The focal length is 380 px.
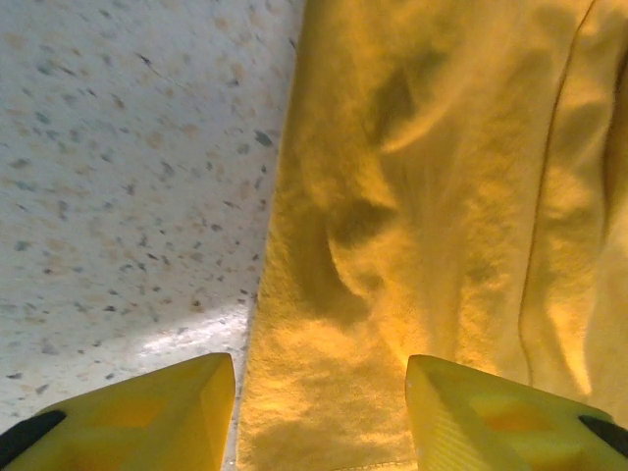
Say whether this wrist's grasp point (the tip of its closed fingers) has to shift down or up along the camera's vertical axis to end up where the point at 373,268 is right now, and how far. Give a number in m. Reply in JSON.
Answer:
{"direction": "up", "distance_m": 0.024}

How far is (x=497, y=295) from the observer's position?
0.451 ft

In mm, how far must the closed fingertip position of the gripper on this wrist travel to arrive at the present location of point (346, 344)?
35

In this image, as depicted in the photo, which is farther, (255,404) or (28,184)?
(255,404)

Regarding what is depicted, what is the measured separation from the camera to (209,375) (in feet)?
0.254

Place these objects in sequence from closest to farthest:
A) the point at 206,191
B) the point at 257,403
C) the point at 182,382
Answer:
the point at 182,382 < the point at 206,191 < the point at 257,403

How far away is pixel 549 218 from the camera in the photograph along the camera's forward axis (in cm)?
13.5

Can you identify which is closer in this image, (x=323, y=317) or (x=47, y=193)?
(x=47, y=193)

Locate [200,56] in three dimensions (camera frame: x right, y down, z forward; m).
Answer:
(-0.028, -0.045, 0.095)

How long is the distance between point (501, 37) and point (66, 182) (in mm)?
128

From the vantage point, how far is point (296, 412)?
12.9 centimetres

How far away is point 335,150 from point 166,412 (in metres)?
0.076

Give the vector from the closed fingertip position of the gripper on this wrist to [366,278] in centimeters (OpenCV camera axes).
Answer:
(1.5, -2.1, 2.8)

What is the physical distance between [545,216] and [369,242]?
6.8cm

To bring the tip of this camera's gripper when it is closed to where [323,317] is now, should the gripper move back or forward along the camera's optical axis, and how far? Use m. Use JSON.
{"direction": "forward", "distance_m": 0.028}

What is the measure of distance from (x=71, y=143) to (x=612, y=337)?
21.0cm

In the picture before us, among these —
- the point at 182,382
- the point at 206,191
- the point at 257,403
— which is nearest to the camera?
the point at 182,382

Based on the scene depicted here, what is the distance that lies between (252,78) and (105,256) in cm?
6.1

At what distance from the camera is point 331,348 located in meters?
0.125

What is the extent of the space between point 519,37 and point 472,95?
22 millimetres

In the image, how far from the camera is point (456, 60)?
0.362 ft

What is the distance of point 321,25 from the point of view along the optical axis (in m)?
0.099

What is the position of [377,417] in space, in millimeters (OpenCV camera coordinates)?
(23, 66, 138)

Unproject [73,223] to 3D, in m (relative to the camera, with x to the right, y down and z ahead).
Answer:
(-0.062, -0.003, 0.097)

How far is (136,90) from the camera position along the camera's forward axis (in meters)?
0.093

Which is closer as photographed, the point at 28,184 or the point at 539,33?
the point at 28,184

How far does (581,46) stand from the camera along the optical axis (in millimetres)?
121
